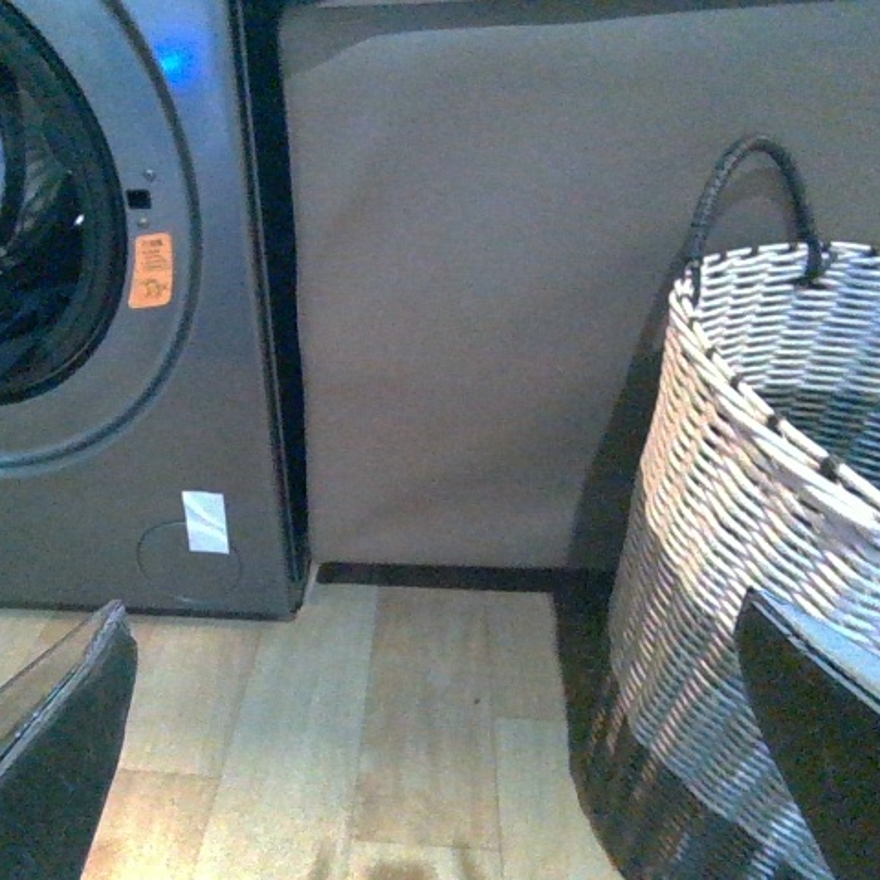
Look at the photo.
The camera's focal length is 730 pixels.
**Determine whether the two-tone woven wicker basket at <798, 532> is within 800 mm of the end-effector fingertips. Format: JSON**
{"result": true}

